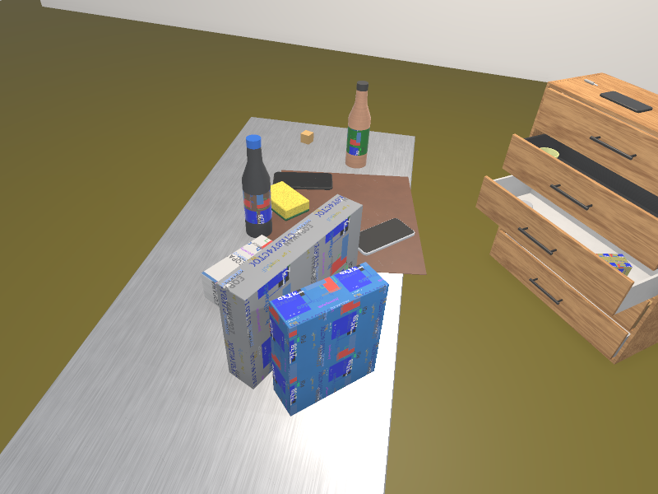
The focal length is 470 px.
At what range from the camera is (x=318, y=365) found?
27.11 inches

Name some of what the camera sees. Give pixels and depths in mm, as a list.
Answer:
- bottle (359,128): 1250 mm
- phone (383,235): 1076 mm
- box (326,335): 655 mm

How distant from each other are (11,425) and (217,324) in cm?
104.4

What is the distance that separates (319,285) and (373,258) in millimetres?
381

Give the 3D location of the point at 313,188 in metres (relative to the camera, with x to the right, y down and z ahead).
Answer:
(-0.039, -0.152, 1.224)

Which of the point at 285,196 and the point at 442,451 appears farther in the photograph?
the point at 442,451

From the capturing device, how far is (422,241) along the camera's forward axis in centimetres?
223.6

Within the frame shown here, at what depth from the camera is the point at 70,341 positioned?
1.699 metres

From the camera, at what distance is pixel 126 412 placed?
2.368ft

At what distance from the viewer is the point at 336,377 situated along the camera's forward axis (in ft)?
2.427

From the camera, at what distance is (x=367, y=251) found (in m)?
1.030

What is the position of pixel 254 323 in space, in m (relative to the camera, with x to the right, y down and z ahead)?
(-0.107, 0.111, 0.680)

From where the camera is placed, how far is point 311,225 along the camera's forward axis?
0.769 m

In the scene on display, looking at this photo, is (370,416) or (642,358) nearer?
(370,416)

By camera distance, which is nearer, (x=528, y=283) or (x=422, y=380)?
(x=422, y=380)

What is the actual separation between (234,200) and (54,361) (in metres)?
0.986

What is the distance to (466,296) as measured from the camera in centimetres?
196.2

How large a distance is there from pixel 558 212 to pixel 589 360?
1.891 ft
